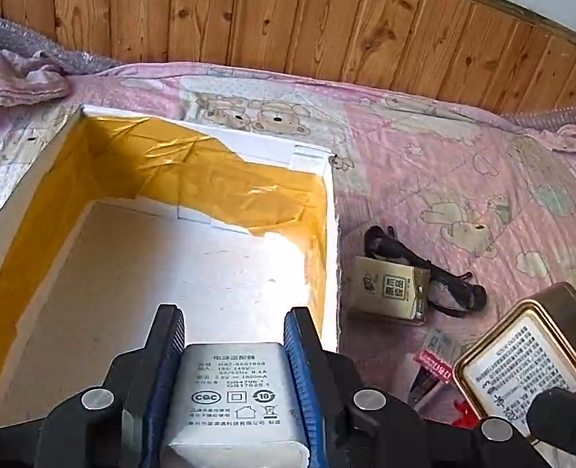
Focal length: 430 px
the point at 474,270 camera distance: 47.1 cm
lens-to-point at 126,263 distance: 37.4 cm
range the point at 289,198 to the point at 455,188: 29.4 cm
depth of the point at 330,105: 63.6 cm
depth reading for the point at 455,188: 56.7 cm
